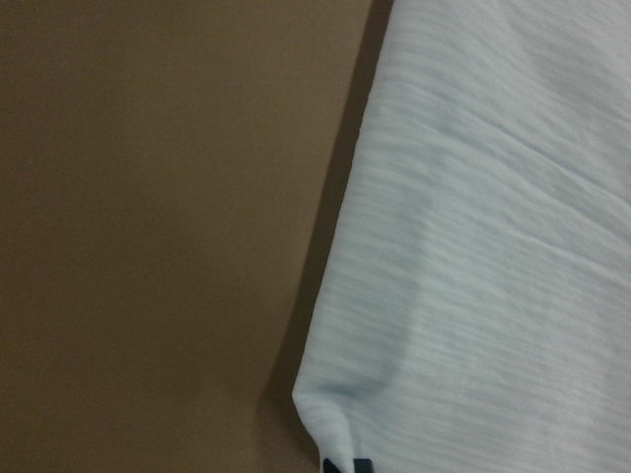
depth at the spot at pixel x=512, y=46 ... 6.7 inches
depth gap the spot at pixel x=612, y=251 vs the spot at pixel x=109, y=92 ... 1.2 inches
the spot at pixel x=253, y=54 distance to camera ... 6.1 inches
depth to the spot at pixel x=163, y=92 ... 5.9 inches
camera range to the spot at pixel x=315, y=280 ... 6.3 inches
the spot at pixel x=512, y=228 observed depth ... 6.6 inches
